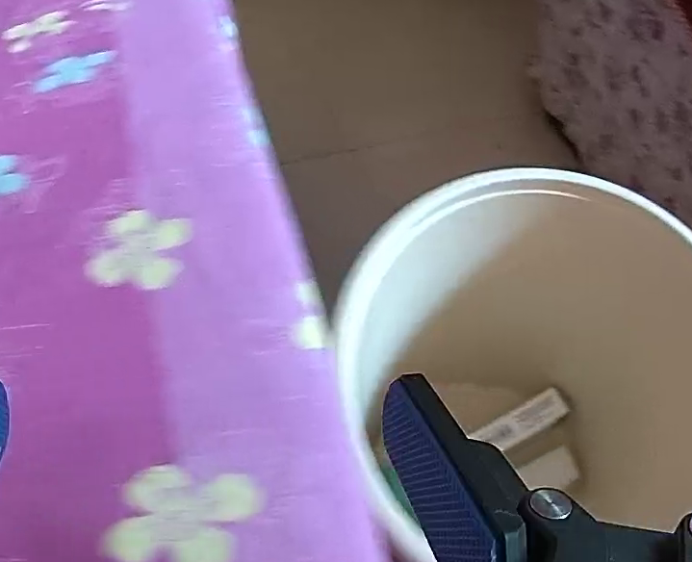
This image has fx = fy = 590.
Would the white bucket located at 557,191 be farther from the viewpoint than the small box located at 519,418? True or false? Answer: False
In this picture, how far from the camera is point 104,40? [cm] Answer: About 30.8 centimetres
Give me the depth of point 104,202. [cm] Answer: About 23.1 centimetres
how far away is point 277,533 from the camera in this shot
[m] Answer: About 0.160 metres
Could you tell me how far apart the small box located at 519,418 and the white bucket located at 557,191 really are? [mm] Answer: About 202 millimetres
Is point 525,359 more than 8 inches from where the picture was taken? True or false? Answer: True
